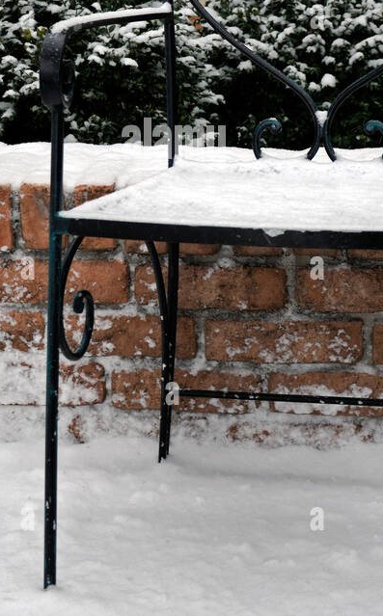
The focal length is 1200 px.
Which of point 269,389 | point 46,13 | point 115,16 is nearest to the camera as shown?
point 115,16

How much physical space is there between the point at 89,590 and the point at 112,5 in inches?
47.6

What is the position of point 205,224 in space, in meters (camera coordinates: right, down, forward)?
(0.01, -0.09, 1.23)

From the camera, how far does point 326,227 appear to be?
1.23 m

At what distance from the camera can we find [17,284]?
175 cm

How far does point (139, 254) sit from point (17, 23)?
0.65 metres

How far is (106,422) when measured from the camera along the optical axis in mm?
1805

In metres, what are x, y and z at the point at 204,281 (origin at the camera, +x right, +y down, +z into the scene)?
(0.02, -0.04, 1.73)

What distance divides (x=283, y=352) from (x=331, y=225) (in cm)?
52

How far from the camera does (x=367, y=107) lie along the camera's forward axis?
2440 millimetres

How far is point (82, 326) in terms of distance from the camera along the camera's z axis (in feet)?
5.92

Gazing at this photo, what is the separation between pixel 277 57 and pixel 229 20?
16 cm

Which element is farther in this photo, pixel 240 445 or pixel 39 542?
pixel 240 445

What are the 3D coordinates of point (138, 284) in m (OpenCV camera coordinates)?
(-0.08, -0.03, 1.75)

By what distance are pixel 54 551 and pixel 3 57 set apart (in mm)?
1080

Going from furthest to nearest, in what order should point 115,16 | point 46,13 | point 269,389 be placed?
point 46,13 > point 269,389 > point 115,16

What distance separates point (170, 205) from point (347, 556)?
1.55ft

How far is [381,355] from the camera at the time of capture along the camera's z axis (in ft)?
5.68

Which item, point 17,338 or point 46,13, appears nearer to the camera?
point 17,338

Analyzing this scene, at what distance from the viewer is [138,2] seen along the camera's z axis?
88.2 inches

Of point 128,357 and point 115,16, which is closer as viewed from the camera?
point 115,16

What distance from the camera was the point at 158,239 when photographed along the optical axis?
4.04 ft

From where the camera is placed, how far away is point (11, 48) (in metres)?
2.18
